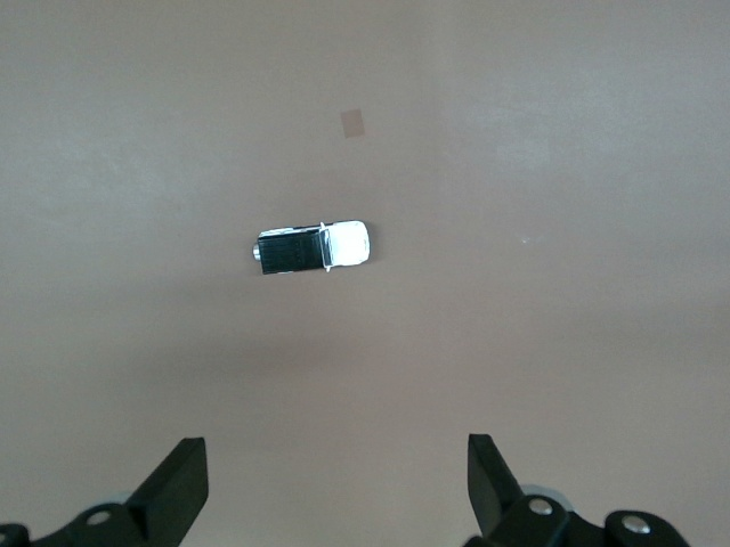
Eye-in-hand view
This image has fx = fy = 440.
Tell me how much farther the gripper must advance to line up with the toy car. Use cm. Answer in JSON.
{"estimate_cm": 35.8}
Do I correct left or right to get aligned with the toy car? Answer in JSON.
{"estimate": "left"}
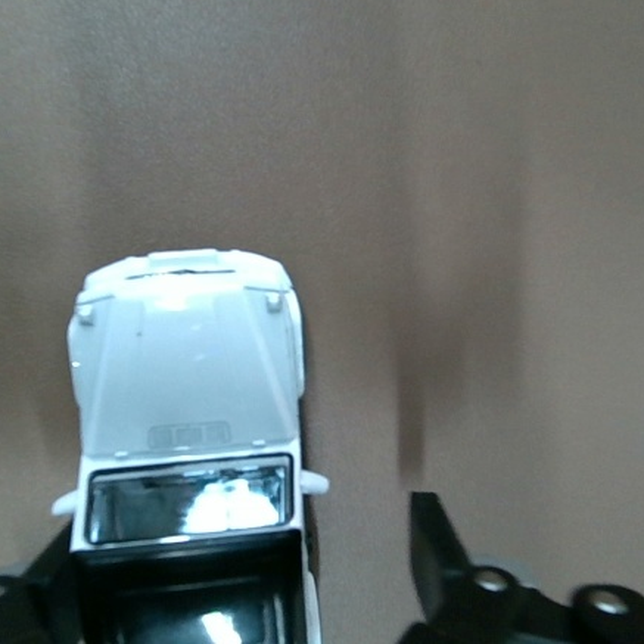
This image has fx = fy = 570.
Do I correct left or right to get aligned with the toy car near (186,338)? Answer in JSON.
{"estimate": "left"}
